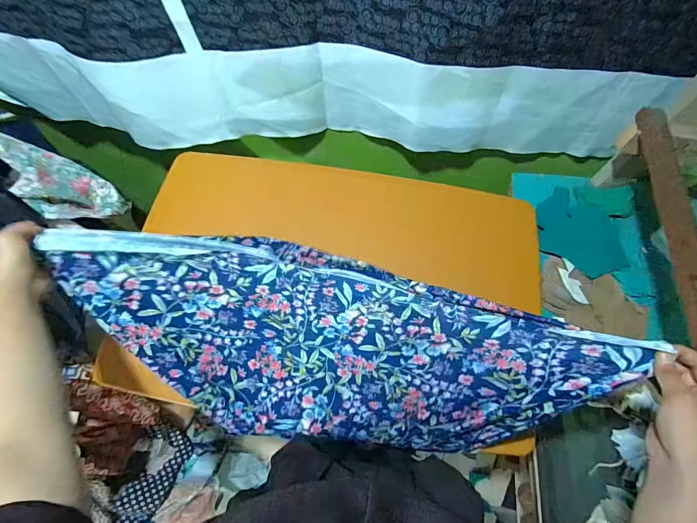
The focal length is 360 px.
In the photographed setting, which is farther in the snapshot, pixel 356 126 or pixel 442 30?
pixel 356 126

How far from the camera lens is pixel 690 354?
34.9 cm

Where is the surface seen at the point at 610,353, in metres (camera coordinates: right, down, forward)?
(0.291, 0.102, 0.390)

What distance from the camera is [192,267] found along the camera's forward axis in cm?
53.9

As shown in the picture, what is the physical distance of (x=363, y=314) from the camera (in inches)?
21.05

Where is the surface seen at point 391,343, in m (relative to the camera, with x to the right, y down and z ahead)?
(0.064, 0.121, 0.528)

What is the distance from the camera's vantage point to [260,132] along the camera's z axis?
863 mm

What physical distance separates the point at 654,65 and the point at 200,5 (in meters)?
0.770

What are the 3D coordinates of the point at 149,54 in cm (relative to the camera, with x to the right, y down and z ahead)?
(-35.9, -37.4, 66.3)

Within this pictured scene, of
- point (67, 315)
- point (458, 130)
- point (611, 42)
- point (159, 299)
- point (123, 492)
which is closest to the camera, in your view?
point (159, 299)

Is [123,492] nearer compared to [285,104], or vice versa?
[285,104]

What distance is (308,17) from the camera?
629 mm

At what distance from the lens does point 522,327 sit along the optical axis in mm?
439

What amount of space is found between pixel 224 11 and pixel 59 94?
1.749 ft

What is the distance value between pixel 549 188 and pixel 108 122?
107.2cm

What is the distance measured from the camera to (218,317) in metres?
0.562

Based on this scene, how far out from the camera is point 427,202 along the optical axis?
2.146 feet

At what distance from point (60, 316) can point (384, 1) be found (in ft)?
2.596

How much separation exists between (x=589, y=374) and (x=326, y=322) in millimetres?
347

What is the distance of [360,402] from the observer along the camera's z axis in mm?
555

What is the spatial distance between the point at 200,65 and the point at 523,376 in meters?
0.775

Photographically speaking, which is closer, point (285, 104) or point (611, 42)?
point (611, 42)

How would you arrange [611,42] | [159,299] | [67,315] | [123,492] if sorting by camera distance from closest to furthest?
[159,299]
[611,42]
[67,315]
[123,492]
